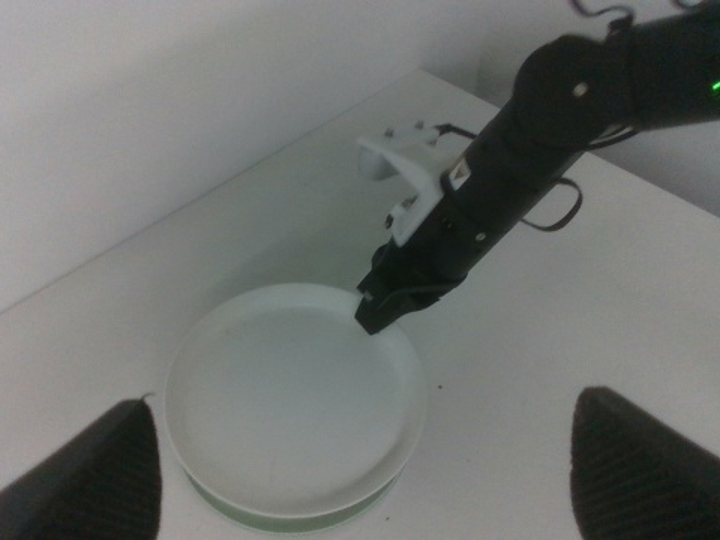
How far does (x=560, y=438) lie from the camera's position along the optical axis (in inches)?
21.76

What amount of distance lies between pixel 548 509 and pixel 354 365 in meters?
0.192

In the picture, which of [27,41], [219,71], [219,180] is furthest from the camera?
[219,180]

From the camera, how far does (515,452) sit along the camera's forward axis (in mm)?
545

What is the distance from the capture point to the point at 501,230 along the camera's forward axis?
432 mm

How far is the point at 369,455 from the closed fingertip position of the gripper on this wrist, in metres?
0.439

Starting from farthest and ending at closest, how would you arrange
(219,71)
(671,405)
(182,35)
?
(219,71) → (182,35) → (671,405)

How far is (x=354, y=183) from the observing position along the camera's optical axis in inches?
30.31

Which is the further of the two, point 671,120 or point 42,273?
point 42,273

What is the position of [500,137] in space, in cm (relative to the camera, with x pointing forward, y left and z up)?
(38.9, -8.0, 7.6)

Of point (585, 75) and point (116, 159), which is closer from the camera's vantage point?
point (585, 75)

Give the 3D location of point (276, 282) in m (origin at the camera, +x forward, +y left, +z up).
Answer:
(0.677, 0.083, -0.013)

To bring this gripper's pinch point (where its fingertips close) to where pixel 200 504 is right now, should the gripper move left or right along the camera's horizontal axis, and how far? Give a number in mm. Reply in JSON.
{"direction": "left", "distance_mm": 124}

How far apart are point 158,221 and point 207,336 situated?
0.185 metres

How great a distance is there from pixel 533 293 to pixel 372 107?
1.150 feet

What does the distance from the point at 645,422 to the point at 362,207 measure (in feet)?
2.127

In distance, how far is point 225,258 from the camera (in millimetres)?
703

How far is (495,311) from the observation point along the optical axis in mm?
639

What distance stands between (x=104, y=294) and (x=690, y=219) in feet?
1.985

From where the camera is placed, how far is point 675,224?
2.352 feet

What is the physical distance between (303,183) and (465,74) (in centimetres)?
38.5

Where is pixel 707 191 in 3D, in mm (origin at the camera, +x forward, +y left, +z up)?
(865, -433, 98)

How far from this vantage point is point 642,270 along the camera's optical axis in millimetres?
672

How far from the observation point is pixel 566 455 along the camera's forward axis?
21.42 inches

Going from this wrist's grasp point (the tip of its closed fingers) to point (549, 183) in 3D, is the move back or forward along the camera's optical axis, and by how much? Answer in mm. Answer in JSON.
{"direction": "forward", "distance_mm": 283}

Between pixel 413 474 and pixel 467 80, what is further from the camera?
pixel 467 80

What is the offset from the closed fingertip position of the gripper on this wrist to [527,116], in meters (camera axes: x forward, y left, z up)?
(0.248, -0.089, 0.114)
